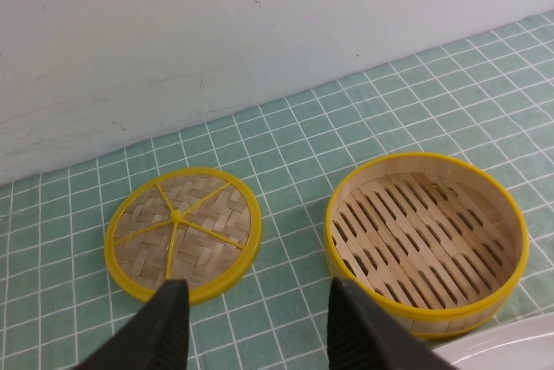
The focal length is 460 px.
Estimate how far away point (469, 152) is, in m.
0.693
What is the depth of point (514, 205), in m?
0.533
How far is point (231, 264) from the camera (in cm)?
61.5
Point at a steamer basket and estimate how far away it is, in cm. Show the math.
Location: (426, 308)
Edges: (345, 178), (509, 296)
Size in the image = √((509 - 345)² + (296 - 178)²) = 202 px
Physical size ≈ 23.1 cm
Distance from the camera = focal length × physical size / size in the image = 460 × 23.1 / 202 = 52.6 cm
